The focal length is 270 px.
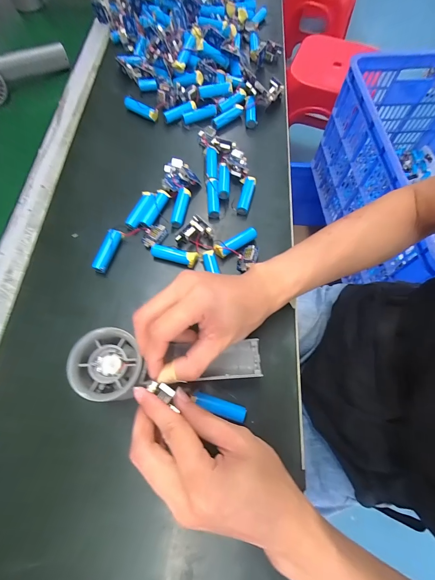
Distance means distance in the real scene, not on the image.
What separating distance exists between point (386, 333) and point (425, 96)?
2.473ft

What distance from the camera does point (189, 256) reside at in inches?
11.88

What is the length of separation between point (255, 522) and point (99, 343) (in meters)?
0.172

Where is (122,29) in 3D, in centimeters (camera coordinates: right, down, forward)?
(-15.3, -41.9, 43.7)

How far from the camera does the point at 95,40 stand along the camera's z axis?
0.455 meters

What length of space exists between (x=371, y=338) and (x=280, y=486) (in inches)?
10.46

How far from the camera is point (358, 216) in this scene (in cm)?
30.5

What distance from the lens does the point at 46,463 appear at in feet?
0.817

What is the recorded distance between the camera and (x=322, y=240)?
11.17 inches

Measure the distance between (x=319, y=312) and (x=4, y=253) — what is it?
44.4 centimetres

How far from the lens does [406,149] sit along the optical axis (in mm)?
860

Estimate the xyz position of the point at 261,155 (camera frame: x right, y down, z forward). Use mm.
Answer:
(60, -183, 369)

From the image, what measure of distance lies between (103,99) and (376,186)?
1.825 ft

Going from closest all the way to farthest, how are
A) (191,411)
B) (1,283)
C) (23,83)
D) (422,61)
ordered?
(191,411)
(1,283)
(23,83)
(422,61)

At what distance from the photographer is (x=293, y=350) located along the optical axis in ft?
0.940

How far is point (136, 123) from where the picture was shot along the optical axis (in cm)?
40.1

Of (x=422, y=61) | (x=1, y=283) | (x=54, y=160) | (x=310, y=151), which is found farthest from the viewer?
(x=310, y=151)

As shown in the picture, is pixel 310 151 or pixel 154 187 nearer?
pixel 154 187

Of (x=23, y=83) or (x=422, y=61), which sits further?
(x=422, y=61)

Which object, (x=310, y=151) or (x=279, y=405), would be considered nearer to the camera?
(x=279, y=405)

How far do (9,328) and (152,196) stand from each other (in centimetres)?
21.1

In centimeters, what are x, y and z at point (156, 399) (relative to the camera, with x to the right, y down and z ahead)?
(-4.5, 8.2, 20.4)

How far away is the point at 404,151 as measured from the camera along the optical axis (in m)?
0.861
